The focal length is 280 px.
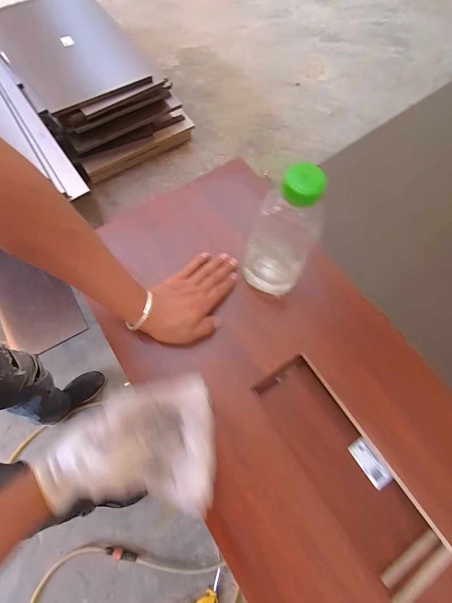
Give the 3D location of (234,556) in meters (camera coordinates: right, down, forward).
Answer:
(0.010, 0.305, 0.332)

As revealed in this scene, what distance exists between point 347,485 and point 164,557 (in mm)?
827

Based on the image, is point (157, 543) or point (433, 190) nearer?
point (433, 190)

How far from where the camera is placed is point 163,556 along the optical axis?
2.886ft

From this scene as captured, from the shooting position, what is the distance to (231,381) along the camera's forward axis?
1.397 ft

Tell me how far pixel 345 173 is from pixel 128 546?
1264mm

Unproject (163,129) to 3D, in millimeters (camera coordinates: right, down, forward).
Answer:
(-301, -827, 1338)

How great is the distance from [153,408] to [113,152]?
128.1 centimetres

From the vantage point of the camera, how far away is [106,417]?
360mm

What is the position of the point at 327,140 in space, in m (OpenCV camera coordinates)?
(0.609, -0.968, 1.668)

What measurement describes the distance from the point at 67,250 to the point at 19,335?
87.1cm

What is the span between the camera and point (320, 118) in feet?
5.364

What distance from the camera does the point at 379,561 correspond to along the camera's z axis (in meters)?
0.360

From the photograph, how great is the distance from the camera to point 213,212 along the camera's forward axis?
0.495 m

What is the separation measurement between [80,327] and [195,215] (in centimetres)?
69.7

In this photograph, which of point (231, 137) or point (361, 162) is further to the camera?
point (231, 137)

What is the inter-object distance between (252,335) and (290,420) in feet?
0.453

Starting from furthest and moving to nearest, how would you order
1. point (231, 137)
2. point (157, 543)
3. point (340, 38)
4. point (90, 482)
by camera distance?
point (340, 38)
point (231, 137)
point (157, 543)
point (90, 482)

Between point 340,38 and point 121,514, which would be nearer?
point 121,514

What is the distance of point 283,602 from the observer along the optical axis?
31.9cm

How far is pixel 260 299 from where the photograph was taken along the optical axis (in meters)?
0.450

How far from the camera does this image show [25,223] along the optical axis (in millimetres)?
275

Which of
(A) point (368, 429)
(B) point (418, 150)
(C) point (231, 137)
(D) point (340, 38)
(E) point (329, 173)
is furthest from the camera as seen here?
(D) point (340, 38)
